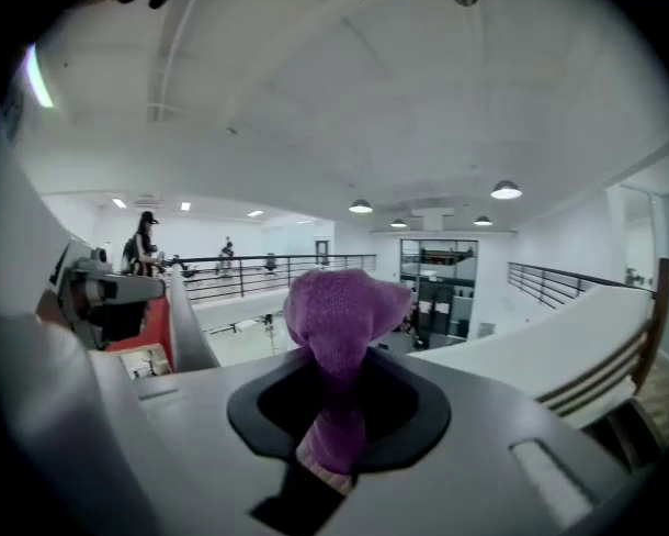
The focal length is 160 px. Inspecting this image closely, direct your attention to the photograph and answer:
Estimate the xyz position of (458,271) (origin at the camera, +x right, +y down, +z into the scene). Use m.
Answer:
(5.316, 0.182, 6.006)

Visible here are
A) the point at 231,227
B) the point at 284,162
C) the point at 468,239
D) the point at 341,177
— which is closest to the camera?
the point at 284,162

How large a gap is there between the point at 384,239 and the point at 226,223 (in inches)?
298.23

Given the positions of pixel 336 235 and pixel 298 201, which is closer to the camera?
pixel 298 201

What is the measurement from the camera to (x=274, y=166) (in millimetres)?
3509

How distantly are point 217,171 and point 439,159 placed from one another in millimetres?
4885

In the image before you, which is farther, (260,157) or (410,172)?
(410,172)

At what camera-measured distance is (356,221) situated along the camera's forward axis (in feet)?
20.828

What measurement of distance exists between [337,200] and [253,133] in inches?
128.36

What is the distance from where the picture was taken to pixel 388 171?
4.068 meters

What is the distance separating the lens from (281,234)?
299.68 inches

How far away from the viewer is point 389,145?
3030mm

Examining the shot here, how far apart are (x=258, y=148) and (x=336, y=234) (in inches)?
141.68

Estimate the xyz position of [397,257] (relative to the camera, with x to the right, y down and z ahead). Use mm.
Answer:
(3033, -501, 7597)

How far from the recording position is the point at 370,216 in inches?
290.16

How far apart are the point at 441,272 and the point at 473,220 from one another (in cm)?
261.3

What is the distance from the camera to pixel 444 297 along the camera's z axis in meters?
6.442

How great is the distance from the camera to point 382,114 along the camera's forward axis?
88.10 inches

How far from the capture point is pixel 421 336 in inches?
212.40

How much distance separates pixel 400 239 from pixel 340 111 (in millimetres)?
6245

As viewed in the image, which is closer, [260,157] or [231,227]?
[260,157]

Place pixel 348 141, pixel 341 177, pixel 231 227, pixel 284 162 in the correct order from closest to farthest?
pixel 348 141
pixel 284 162
pixel 341 177
pixel 231 227

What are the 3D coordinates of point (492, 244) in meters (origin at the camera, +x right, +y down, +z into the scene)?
(6.206, -0.912, 4.861)
